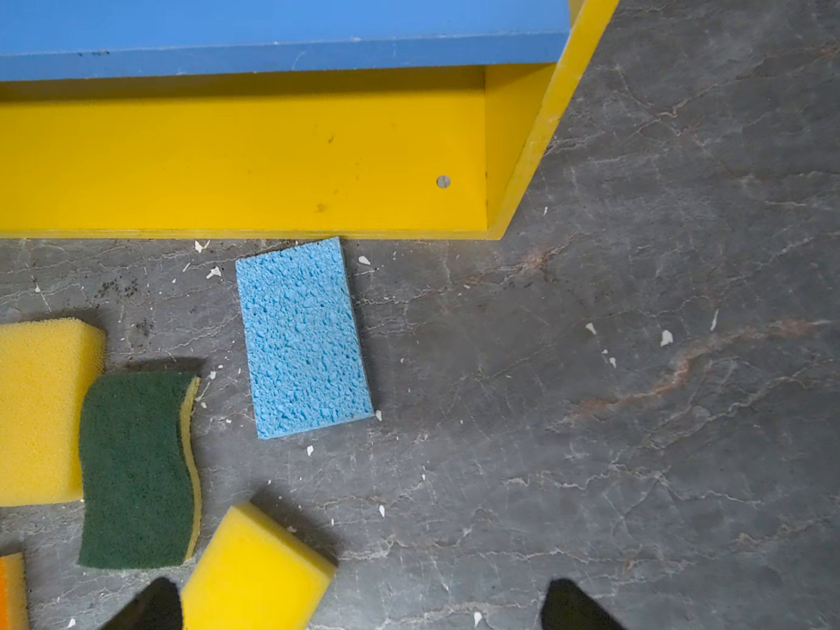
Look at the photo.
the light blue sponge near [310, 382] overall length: 11.9 cm.
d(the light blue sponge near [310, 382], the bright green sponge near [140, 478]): 11.6 cm.
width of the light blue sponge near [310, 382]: 7.4 cm.
